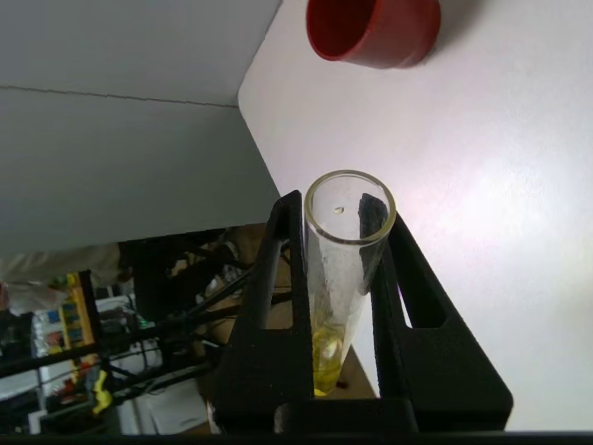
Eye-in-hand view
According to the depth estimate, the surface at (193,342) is 2.88 metres from the camera.
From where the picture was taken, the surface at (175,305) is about 1.93 metres away.
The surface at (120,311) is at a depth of 2.88 metres.
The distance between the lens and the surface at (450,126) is 0.34 metres.
